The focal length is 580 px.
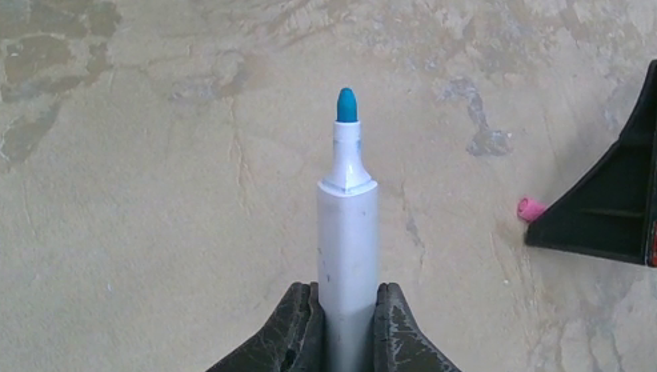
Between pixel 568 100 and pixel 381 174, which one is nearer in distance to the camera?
pixel 381 174

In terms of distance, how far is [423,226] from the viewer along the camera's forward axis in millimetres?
313

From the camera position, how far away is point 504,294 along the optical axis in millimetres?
316

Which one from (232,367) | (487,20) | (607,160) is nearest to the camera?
(232,367)

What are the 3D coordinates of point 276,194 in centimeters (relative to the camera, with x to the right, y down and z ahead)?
(-2.5, 0.4, 29.1)

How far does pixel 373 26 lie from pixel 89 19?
0.154 m

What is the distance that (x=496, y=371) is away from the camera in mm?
298

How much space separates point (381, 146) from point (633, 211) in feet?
0.447

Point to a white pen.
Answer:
(349, 222)

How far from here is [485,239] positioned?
12.74 inches

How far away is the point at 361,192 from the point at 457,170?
0.230m

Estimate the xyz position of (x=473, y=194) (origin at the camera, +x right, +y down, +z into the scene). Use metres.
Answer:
(0.086, 0.005, 0.332)

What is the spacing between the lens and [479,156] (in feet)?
1.122

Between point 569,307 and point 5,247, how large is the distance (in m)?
0.290

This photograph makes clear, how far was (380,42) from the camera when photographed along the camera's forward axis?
345 millimetres

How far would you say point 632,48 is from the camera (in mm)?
428

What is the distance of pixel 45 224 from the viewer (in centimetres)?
25.2

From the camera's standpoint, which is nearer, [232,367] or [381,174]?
[232,367]
